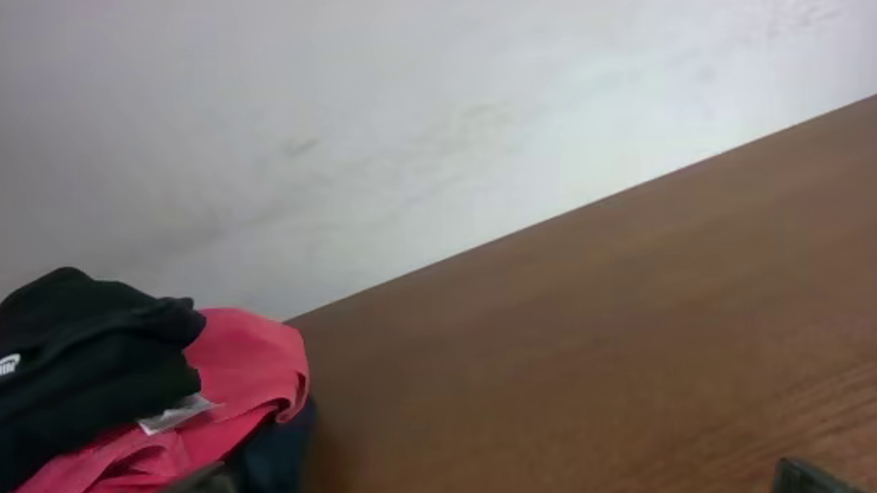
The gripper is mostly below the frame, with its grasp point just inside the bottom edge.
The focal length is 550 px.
Query: The gripper needs to line up with the black garment @ (265, 461); what side-to-side move does that take in inches? No need to be exact. Just the number. Count right as positive.
Result: -5
Query: Measured only along the gripper's pointing direction, how far away from the fingertips is the black garment @ (265, 461) in inches? No need to be exact. Just the number.
Result: 6
Query: To center the gripper on the cloth @ (247, 351), go left or right?
Result: left
